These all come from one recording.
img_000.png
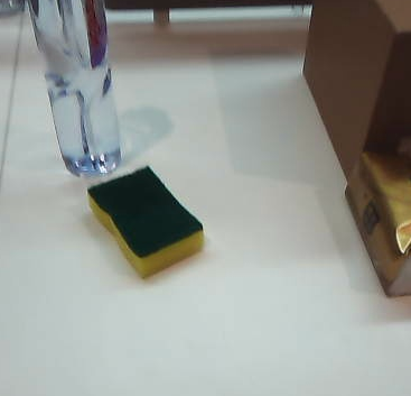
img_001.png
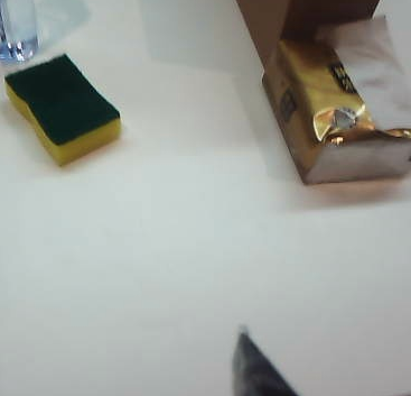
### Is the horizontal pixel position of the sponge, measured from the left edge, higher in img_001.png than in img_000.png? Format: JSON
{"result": "no"}

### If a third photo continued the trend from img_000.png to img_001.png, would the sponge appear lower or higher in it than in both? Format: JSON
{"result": "higher"}

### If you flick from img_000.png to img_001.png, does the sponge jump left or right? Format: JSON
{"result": "left"}

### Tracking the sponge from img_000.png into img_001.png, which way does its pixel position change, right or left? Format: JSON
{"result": "left"}

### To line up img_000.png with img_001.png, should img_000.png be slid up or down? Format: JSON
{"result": "up"}

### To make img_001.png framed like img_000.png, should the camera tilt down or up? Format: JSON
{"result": "up"}

